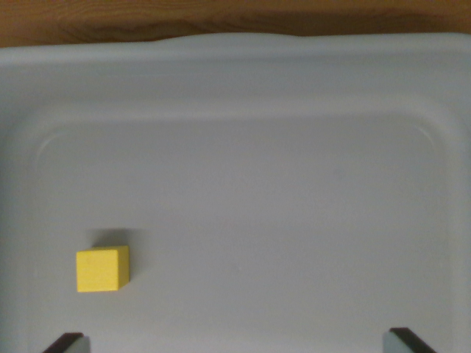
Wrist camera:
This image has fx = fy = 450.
1. What's the small yellow cube seen at (102, 269)'s width? Spell it out.
Six centimetres.
2. Please tell me the depth of the pale grey tray seen at (243, 81) as seen from the camera. Spell it out.
Fifty-one centimetres.
3. Let me know the depth of the small yellow cube seen at (102, 269). Spell it out.
Forty-eight centimetres.
